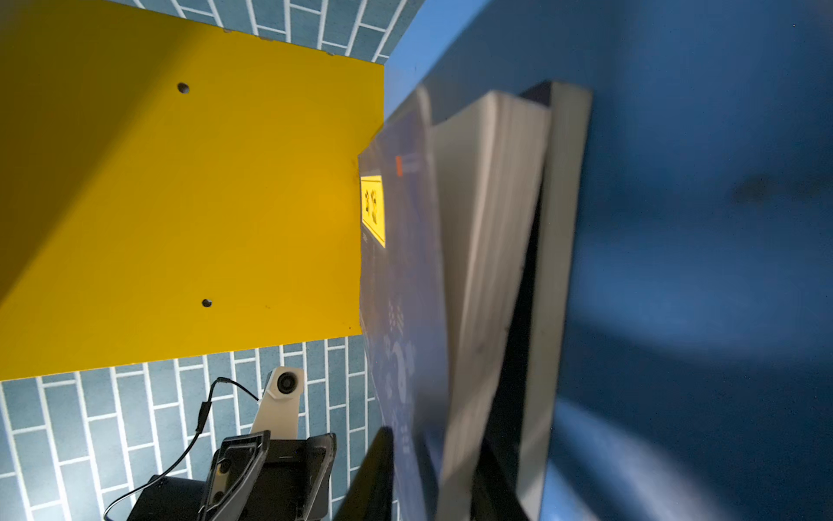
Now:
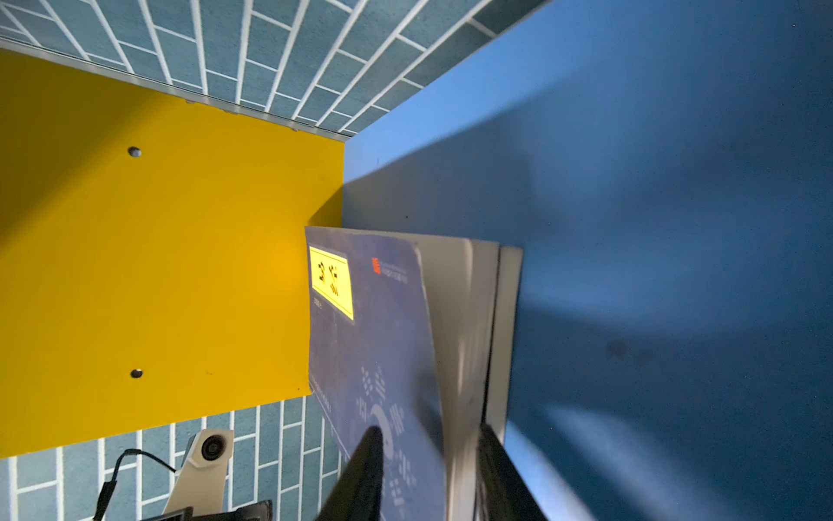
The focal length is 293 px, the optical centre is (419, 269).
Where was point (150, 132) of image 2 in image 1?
[196, 66]
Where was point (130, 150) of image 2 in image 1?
[180, 87]
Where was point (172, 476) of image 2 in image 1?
[260, 407]
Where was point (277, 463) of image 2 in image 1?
[345, 406]
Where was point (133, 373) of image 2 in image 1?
[204, 302]
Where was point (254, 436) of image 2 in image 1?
[324, 381]
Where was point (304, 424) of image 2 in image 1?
[366, 374]
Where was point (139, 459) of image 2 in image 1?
[233, 388]
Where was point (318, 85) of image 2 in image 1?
[363, 24]
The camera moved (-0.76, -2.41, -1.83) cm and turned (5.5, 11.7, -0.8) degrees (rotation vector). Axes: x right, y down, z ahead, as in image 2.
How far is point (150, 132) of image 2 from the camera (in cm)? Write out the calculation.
In image 1: (196, 66)
Lens distortion: small, but non-square pixels can throw off triangulation
Estimated depth ≈ 17.5 cm
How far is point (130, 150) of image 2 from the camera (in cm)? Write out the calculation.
In image 1: (180, 87)
Lens distortion: small, but non-square pixels can throw off triangulation
Estimated depth ≈ 17.1 cm
